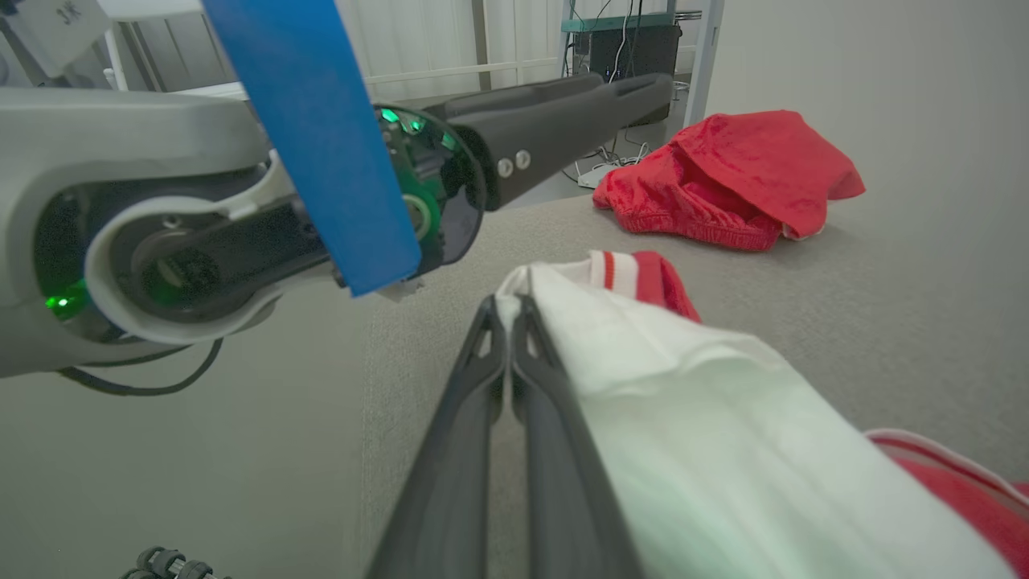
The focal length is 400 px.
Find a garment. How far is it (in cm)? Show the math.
Pixel: (737, 186)
Edge pixels: (724, 115), (732, 247)
Apparent span = √((732 − 724)² + (247 − 115)²) = 132 px
True span ≈ 11.0 cm
Distance = focal length × true span ÷ apparent span = 400 × 11.0 ÷ 132 = 33.3 cm
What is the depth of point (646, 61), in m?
1.794
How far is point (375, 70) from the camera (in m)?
2.359
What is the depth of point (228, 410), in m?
0.244
